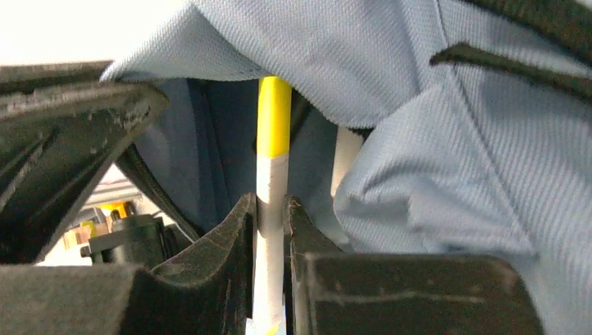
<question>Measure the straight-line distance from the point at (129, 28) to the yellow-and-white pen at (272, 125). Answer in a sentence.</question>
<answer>I get 465mm.</answer>
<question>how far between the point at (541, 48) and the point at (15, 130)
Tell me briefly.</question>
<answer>approx 136mm</answer>
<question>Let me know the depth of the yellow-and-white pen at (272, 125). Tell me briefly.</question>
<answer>Maybe 130mm.</answer>
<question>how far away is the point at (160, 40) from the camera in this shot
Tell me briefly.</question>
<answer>106mm from the camera.</answer>
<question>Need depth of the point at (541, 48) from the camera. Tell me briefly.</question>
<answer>73mm, roughly.</answer>
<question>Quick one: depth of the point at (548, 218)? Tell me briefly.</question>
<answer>Looks like 76mm.</answer>
